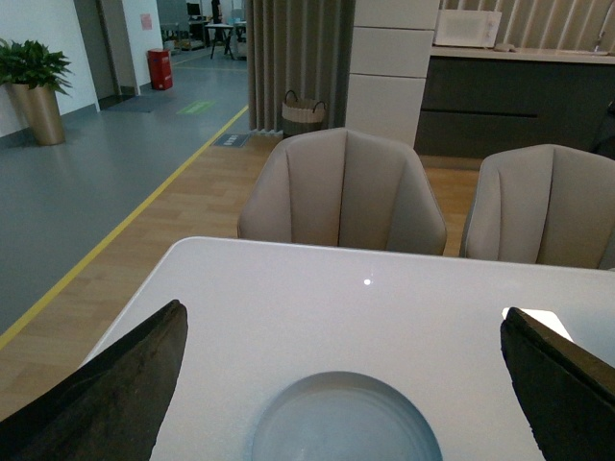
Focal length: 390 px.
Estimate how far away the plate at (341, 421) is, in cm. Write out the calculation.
Actual size ≈ 18.6 cm
Edge pixels: (261, 416), (422, 416)
Apparent size = 422 - 261 = 161 px
Distance = focal length · actual size / apparent size = 390 · 18.6 / 161 = 45.1 cm
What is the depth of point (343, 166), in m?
0.893
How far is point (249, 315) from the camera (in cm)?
61.8
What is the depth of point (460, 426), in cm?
44.3
